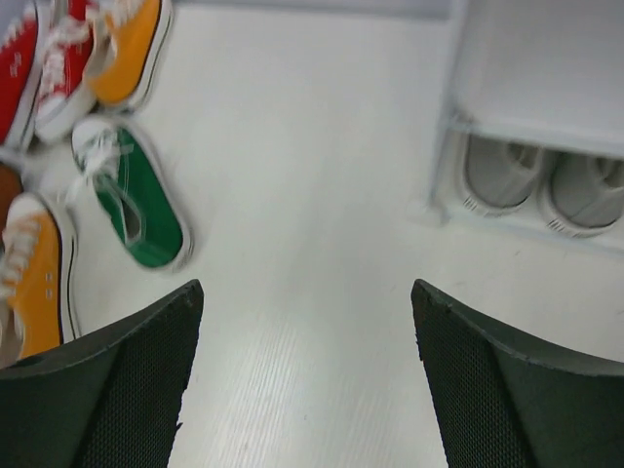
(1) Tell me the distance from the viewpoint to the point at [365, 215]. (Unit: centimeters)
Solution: 41.3
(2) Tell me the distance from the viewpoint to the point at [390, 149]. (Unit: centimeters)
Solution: 43.3
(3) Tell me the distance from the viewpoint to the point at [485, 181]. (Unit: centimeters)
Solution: 34.5
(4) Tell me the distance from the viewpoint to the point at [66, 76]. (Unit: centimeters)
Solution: 50.5
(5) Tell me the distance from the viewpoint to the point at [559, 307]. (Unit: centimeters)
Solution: 34.5
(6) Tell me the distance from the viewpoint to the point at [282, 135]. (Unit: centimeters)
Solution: 47.1
